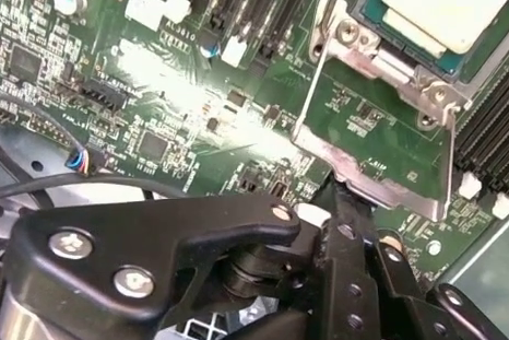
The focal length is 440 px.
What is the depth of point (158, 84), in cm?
18.2
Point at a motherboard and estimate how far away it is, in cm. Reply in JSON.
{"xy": [429, 89], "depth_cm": 17.8}
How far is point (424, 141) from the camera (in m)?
0.20
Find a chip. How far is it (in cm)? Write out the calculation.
Pixel: (24, 65)
Endpoints: (11, 60), (39, 69)
Apparent span = sqrt((39 - 11)^2 + (69 - 60)^2) = 29 px
Real span: about 1.1 cm
Distance = focal length * real span / apparent span = 440 * 1.1 / 29 = 16.7 cm
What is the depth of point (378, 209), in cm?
21.7
